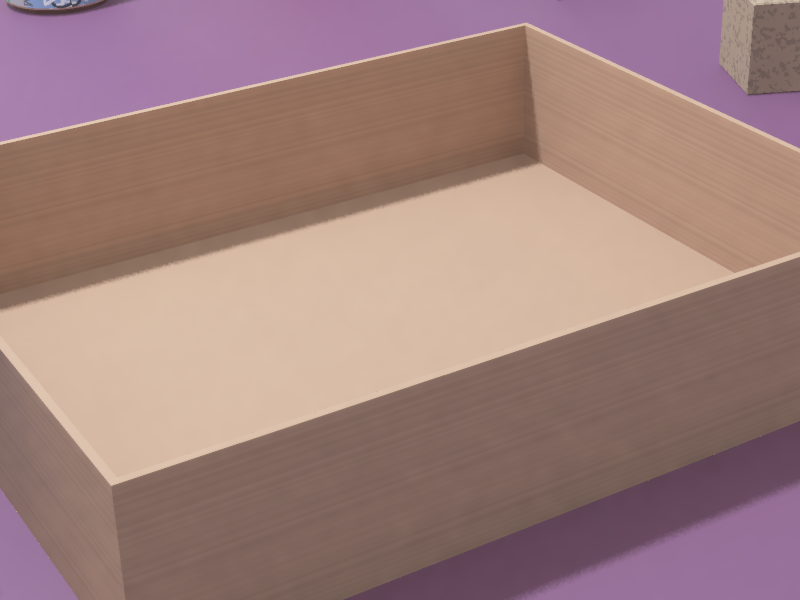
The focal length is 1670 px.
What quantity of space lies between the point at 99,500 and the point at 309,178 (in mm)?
293

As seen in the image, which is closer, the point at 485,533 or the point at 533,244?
the point at 485,533

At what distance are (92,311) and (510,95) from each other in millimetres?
222

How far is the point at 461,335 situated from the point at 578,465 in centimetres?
11.3

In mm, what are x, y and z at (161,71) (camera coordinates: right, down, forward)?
(-126, -121, 887)

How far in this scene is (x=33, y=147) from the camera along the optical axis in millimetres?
641

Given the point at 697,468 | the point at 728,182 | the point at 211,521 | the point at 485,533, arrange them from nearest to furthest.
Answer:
the point at 211,521
the point at 485,533
the point at 697,468
the point at 728,182

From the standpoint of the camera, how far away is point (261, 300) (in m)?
0.649

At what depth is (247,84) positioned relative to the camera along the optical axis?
2.845 ft

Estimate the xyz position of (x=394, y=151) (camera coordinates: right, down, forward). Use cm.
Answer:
(-0.2, -6.5, 73.2)

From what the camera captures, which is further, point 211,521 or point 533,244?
point 533,244

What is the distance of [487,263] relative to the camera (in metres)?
0.673

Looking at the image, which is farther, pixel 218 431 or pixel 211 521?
pixel 218 431

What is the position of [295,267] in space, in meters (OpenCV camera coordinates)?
(-0.042, -0.013, 0.674)

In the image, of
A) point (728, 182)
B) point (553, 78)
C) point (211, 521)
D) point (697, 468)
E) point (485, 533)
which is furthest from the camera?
point (553, 78)

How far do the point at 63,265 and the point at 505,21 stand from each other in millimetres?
368

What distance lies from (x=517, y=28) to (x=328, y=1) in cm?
26.9

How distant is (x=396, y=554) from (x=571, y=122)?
292 mm

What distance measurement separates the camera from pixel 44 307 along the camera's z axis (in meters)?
0.648

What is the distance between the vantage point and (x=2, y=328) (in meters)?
0.634

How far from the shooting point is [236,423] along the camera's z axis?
0.571 metres

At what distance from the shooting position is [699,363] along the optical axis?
53.1 centimetres

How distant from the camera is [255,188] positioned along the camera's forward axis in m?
0.702
